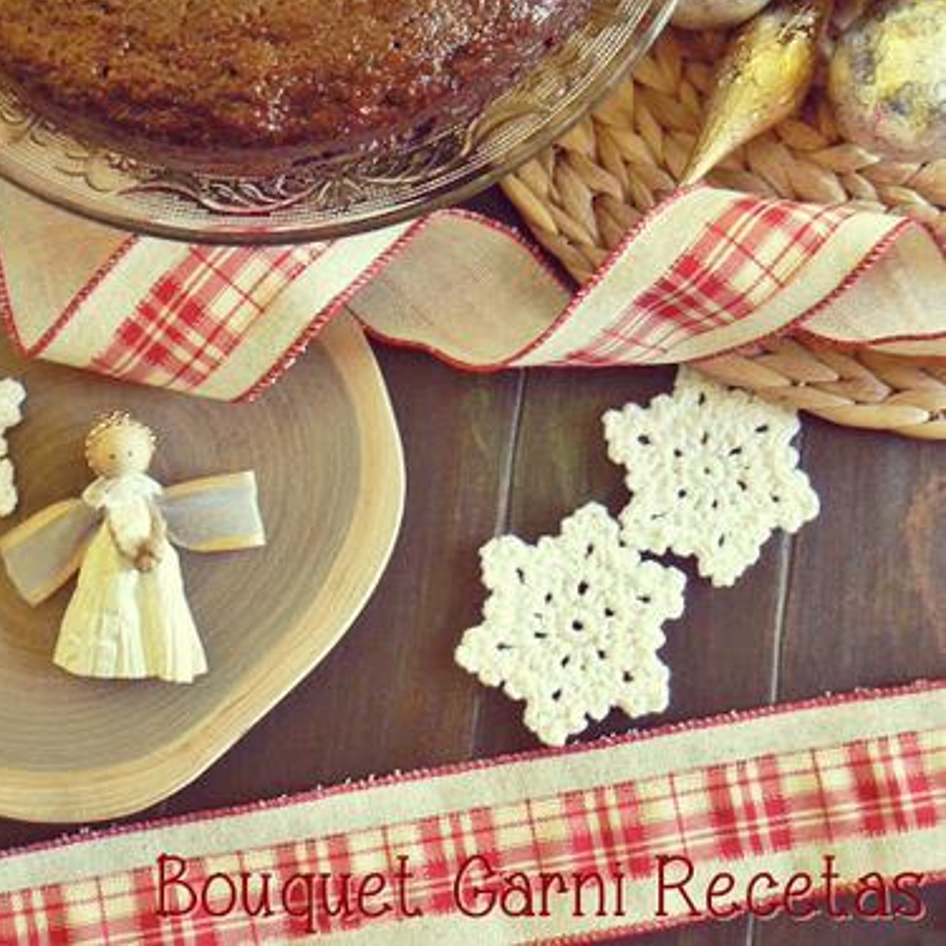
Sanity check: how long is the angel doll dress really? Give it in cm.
7.2
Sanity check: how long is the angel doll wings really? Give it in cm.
9.4
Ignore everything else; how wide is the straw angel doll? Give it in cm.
8.9
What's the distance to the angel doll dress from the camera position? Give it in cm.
96.5
